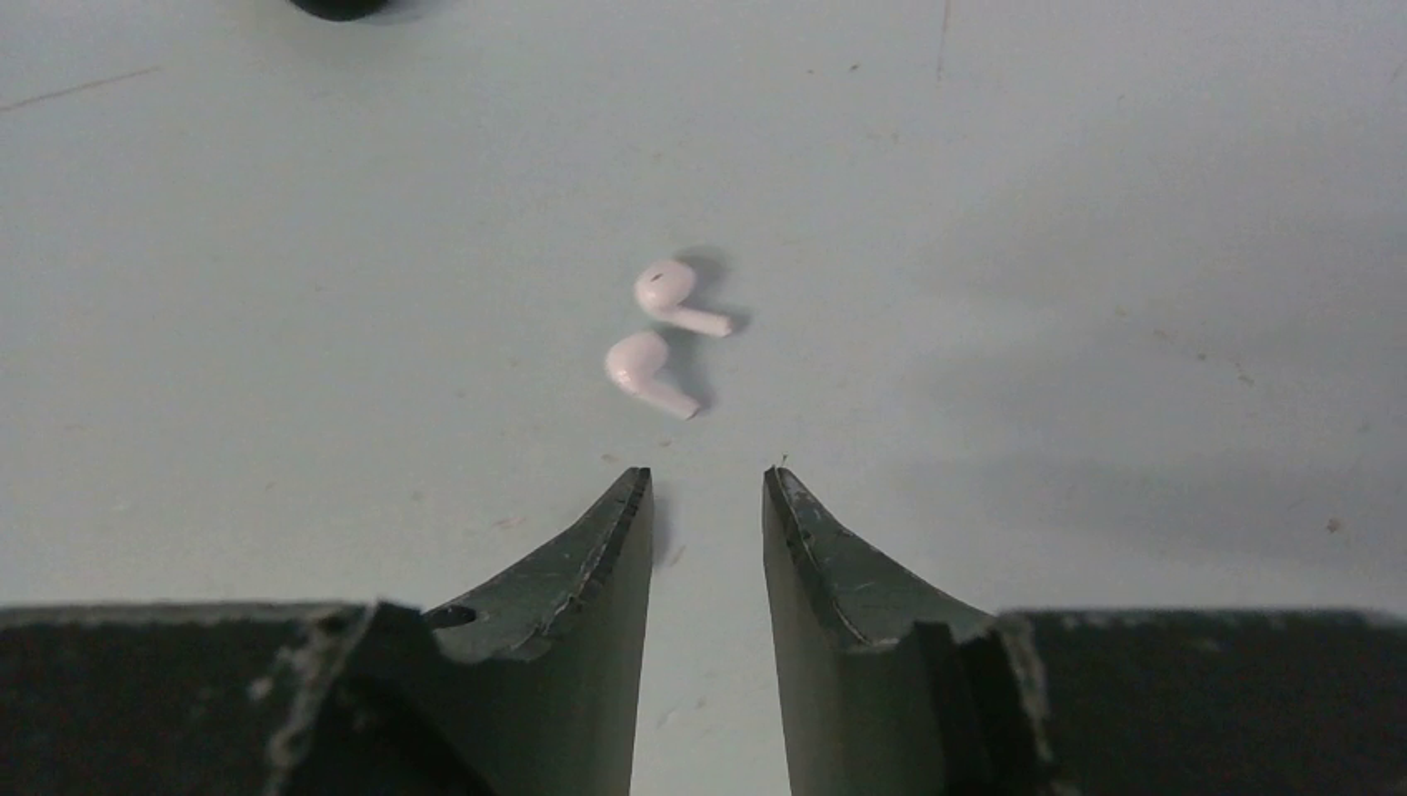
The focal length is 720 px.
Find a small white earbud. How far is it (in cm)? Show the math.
Position in the image: (666, 281)
Edges: (649, 266), (701, 333)
Apparent size = sqrt((701 - 649)^2 + (333 - 266)^2) = 85 px
True size ≈ 2.5 cm
Depth = focal length * true size / apparent size = 720 * 2.5 / 85 = 21.2 cm
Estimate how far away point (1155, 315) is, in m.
0.224
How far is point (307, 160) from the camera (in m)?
0.216
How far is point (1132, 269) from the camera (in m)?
0.223
